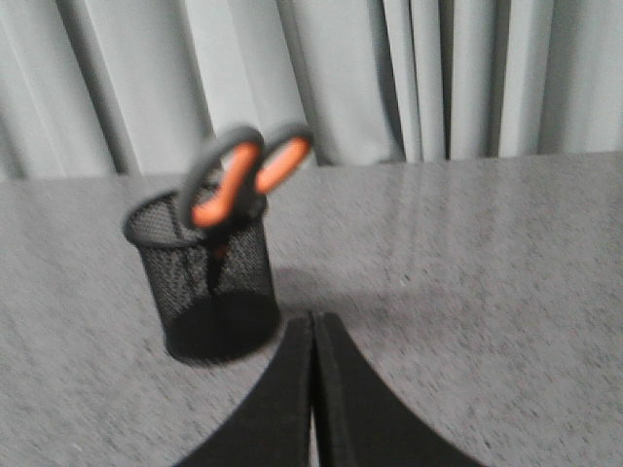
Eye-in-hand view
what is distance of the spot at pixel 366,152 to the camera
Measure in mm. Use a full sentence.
The spot at pixel 366,152 sits 644 millimeters from the camera.

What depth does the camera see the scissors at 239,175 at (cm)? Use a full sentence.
From where the picture was taken, the scissors at 239,175 is about 23.2 centimeters away.

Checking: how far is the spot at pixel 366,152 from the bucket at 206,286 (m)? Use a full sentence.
The real-world distance between the spot at pixel 366,152 and the bucket at 206,286 is approximately 0.408 meters.

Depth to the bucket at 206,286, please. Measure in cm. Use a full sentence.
Relative to the camera, the bucket at 206,286 sits at a depth of 28.2 centimeters.

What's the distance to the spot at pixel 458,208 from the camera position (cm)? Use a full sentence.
In camera coordinates, the spot at pixel 458,208 has a depth of 47.0 centimeters.

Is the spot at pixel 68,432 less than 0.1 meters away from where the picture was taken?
Nope.

